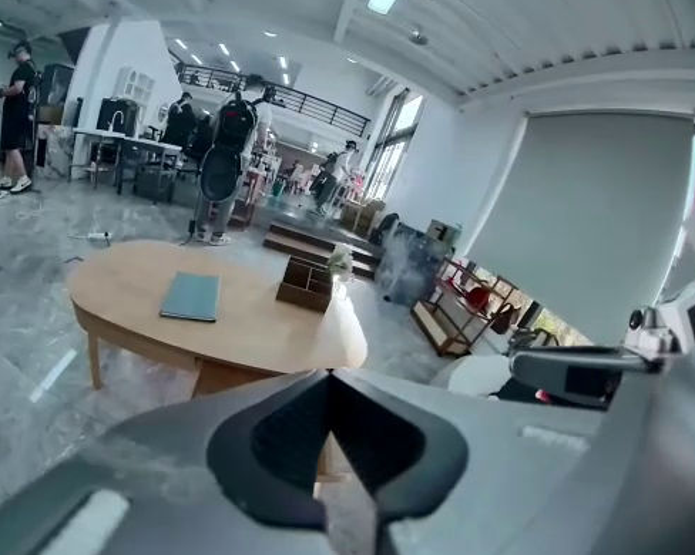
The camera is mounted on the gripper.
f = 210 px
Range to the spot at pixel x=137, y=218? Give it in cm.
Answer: 155 cm.
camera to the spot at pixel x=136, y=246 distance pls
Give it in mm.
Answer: 588 mm.
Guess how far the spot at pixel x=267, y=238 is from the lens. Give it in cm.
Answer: 228 cm.
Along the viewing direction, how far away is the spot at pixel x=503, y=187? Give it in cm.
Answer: 189 cm.
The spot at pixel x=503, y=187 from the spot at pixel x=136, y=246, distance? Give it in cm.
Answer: 289 cm.
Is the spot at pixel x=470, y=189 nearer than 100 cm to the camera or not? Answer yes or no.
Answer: No.
